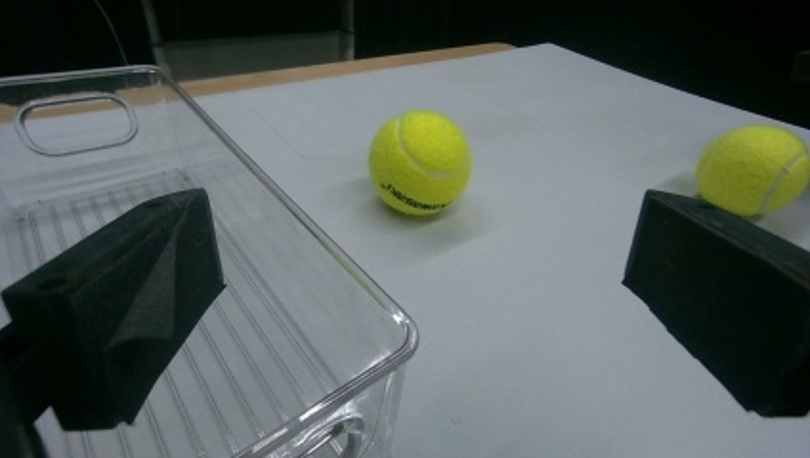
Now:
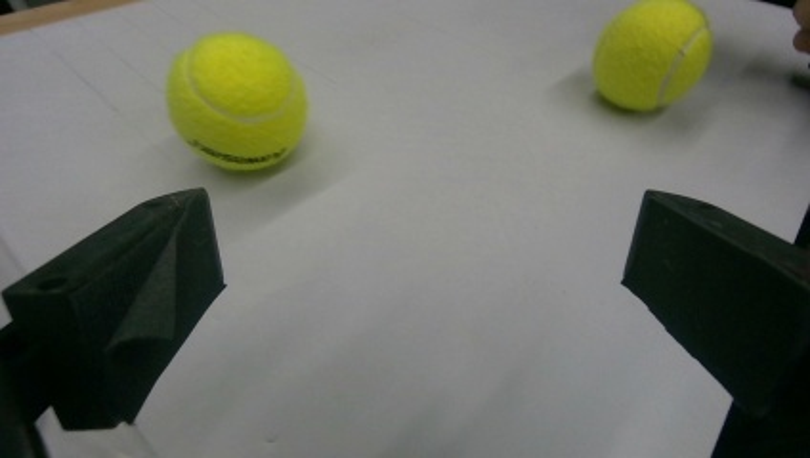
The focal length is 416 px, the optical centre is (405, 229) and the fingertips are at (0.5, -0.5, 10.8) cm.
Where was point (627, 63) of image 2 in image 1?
[733, 174]
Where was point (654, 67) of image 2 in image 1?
[759, 179]
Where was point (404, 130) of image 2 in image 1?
[533, 203]
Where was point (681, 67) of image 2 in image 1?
[783, 182]
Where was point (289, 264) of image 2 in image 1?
[453, 292]
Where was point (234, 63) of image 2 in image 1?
[434, 133]
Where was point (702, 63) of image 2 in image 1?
[802, 182]
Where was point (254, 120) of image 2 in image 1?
[441, 176]
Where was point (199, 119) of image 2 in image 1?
[402, 169]
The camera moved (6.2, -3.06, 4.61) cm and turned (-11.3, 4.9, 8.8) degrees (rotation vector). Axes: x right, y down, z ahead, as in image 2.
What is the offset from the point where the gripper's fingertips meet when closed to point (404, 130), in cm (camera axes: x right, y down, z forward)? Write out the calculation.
Match in image 1: (533, 203)
Lens distortion: small
With the camera's turn undone = (533, 203) rotated by (11.3, -4.9, -8.8) degrees = (487, 103)
Disparity in x = 487 - 404 = 83 px
Pixels from centre = 487 - 405 = 82 px
Depth = (focal length * move right - pixels from centre * move ahead) / disparity = (416 * 6.2 - 82 * 4.61) / 83 = (2579.2 - 378.02) / 83 = 2201.18 / 83 = 26.5 cm
Right of the camera = (x - centre x) * depth / focal length = (404 - 405) * 26.5 / 416 = -0.1 cm
Down from the camera = (y - centre y) * depth / focal length = (130 - 229) * 26.5 / 416 = -6.3 cm
Offset = (right, down, depth) - fingertips = (-0.1, -6.3, 26.5) - (0.5, -0.5, 10.8) = (-0.6, -5.8, 15.7) cm
Between the fingers? no
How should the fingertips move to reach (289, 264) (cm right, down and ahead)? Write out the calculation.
Match in image 1: (453, 292)
Lens distortion: small
With the camera's turn undone = (453, 292) rotated by (11.3, -4.9, -8.8) degrees = (420, 204)
Disparity in x = 420 - 289 = 131 px
Pixels from centre = 420 - 405 = 15 px
Depth = (focal length * move right - pixels from centre * move ahead) / disparity = (416 * 6.2 - 15 * 4.61) / 131 = (2579.2 - 69.15) / 131 = 2510.05 / 131 = 19.2 cm
Right of the camera = (x - centre x) * depth / focal length = (289 - 405) * 19.2 / 416 = -5.4 cm
Down from the camera = (y - centre y) * depth / focal length = (264 - 229) * 19.2 / 416 = 1.6 cm
Offset = (right, down, depth) - fingertips = (-5.4, 1.6, 19.2) - (0.5, -0.5, 10.8) = (-5.9, 2.1, 8.4) cm
Between the fingers? no
